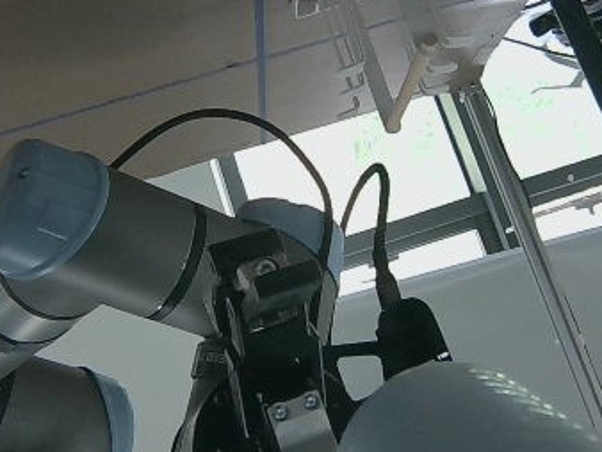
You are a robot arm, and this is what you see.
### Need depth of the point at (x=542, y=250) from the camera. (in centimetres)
approximately 141.8 centimetres

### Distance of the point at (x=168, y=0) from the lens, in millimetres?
approximately 833 millimetres

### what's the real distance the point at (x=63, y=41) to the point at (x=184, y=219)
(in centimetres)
approximately 41.6 centimetres

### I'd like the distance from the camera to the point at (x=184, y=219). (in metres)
approximately 0.518 metres

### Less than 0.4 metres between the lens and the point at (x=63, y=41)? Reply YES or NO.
NO

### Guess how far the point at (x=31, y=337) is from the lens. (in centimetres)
approximately 55.2 centimetres

